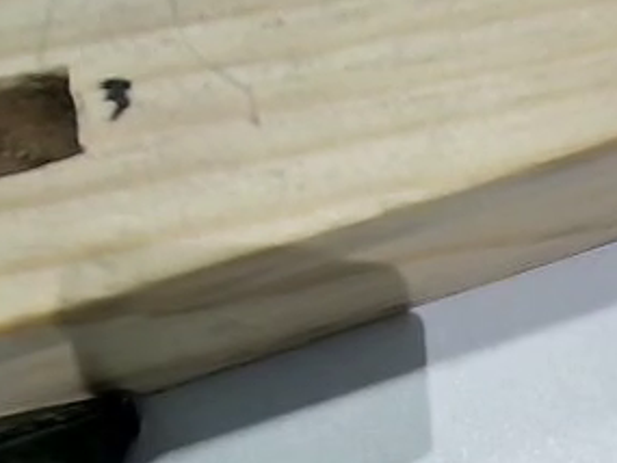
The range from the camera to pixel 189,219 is 8.2cm.
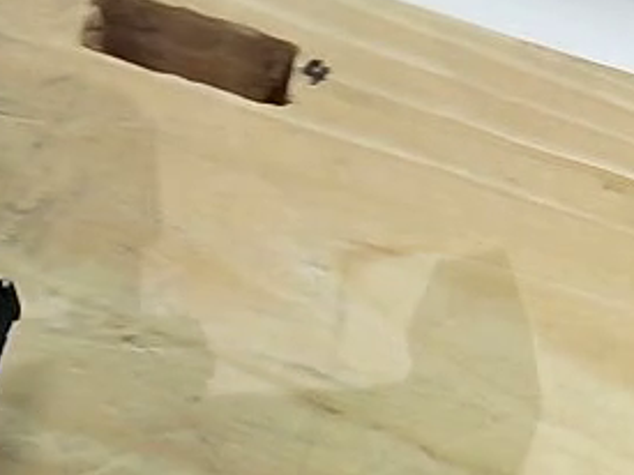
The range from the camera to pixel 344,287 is 12.7cm.
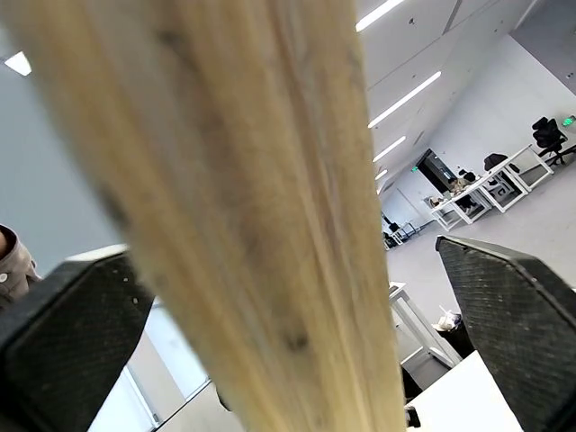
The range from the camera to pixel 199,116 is 4.7cm.
